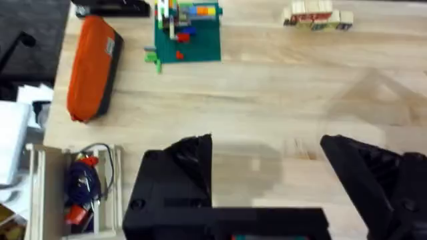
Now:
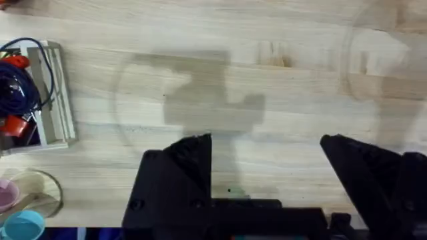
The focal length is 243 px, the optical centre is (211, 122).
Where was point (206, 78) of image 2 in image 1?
[238, 171]
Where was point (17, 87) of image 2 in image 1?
[84, 181]
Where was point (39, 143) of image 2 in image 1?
[92, 231]
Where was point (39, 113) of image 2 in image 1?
[98, 202]
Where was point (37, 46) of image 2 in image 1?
[106, 149]
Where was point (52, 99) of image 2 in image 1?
[109, 191]
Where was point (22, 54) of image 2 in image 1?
[94, 155]
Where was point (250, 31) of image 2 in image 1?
[275, 131]
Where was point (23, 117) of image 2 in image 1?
[84, 207]
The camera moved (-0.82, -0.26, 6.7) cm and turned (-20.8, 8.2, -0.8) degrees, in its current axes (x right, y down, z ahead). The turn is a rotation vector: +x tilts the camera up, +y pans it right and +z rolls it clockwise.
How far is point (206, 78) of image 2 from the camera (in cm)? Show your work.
Same point in image 1: (238, 171)
Lens distortion: small
Corrected for the turn = (238, 171) rotated by (20.8, -8.2, 0.8) degrees = (203, 82)
Shift in y = 82 − 78 = 4 px, too small to triangulate
Depth ≈ 47.7 cm
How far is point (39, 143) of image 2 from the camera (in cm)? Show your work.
Same point in image 1: (92, 231)
Lens distortion: small
Corrected for the turn = (92, 231) rotated by (20.8, -8.2, 0.8) degrees = (58, 139)
Shift in x = 58 − 39 = 19 px
Pixels from centre = 58 − 211 = -153 px
Depth = (focal length × move right − pixels from centre × move ahead) ÷ shift = (243 × (-0.82) − (-153) × 6.7) ÷ 19 = (-199.26 − (-1025.1)) ÷ 19 = 825.84 ÷ 19 = 43.5 cm
